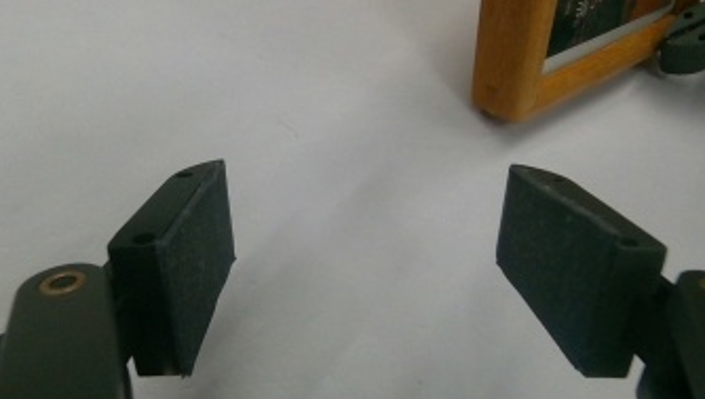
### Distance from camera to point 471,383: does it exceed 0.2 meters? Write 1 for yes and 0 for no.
0

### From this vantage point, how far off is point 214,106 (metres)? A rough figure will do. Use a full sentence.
The depth of point 214,106 is 0.15 meters.

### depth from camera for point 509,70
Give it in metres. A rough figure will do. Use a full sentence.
The distance between the camera and point 509,70 comes out to 0.16 meters.

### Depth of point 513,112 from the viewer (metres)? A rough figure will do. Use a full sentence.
Along the camera's viewing axis, point 513,112 is 0.17 meters out.

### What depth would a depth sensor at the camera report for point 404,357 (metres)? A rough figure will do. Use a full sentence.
Point 404,357 has a depth from the camera of 0.12 meters.

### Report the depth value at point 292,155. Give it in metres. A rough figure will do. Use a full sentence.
Measured from the camera, point 292,155 is 0.15 meters away.

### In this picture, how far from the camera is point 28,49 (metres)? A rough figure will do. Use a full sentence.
The depth of point 28,49 is 0.15 meters.

